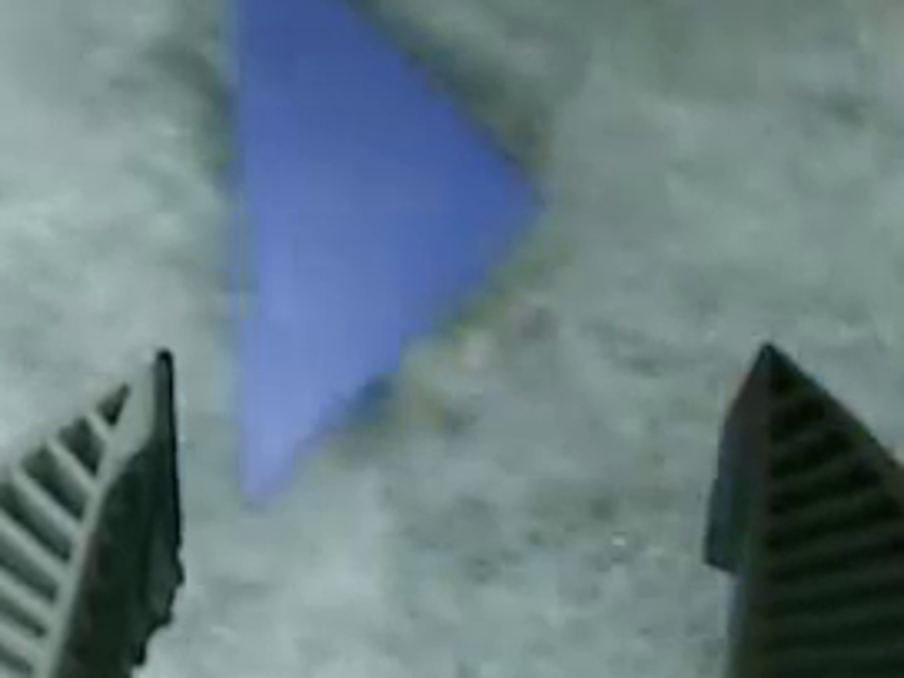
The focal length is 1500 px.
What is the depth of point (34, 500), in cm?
10.6
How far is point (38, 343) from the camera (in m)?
0.178
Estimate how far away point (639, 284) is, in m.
0.174
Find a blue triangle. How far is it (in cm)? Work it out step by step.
Position in the image: (387, 204)
Edges: (244, 204), (534, 201)
Size in the image = √((534 − 244)² + (204 − 201)²) = 290 px
Physical size ≈ 3.1 cm
Distance = focal length × physical size ÷ size in the image = 1500 × 3.1 ÷ 290 = 16.0 cm
